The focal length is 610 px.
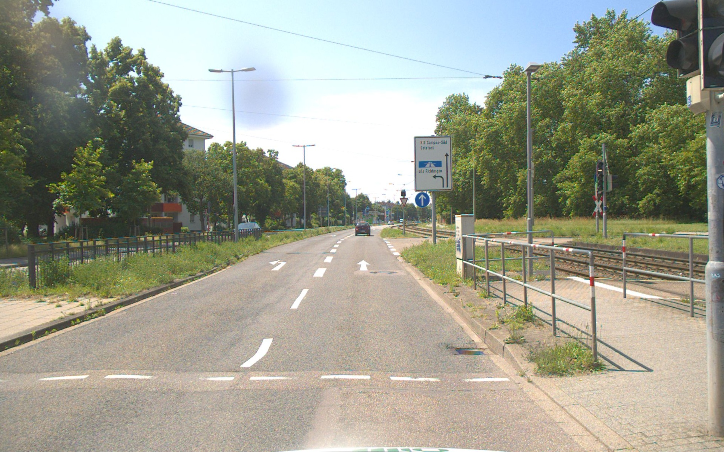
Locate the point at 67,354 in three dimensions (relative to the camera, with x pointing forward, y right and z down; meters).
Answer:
(7.06, -3.49, 1.47)

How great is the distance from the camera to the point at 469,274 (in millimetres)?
13670

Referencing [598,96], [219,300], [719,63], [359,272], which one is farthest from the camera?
[598,96]

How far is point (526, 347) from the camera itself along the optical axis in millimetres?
6829

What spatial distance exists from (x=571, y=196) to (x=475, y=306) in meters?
67.1

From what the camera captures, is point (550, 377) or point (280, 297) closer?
point (550, 377)

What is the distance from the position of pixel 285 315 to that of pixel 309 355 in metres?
3.06

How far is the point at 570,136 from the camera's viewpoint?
76.2 meters

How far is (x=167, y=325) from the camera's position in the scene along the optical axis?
889 centimetres

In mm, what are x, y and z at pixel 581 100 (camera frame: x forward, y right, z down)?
(72249, 25320, -13781)

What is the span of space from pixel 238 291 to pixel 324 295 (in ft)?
6.49

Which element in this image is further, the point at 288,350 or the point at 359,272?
the point at 359,272

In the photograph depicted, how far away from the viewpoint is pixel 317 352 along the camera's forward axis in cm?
714

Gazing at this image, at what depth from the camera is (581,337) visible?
21.7 feet

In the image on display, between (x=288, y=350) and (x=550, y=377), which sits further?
(x=288, y=350)

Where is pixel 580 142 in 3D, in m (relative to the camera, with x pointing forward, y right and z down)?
(76.12, 26.63, -9.49)

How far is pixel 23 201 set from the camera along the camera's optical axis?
133ft

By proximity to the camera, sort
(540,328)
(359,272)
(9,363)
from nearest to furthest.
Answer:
(9,363), (540,328), (359,272)

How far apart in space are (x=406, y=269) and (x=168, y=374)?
506 inches

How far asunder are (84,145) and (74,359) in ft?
134

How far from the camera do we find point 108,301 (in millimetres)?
10588

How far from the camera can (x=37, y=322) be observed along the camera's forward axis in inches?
330

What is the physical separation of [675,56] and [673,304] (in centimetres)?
548
